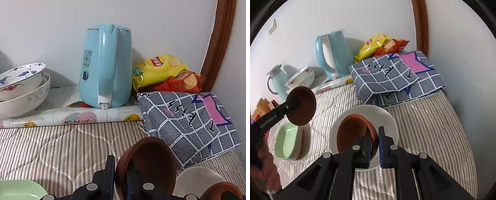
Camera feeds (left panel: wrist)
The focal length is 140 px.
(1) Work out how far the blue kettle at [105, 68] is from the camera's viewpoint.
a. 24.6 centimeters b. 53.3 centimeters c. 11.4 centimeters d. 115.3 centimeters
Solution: a
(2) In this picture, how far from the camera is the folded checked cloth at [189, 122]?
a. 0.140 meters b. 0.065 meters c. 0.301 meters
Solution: c
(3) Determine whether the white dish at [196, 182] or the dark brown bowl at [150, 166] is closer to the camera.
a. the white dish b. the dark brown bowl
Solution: b
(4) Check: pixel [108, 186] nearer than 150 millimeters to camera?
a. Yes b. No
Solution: a
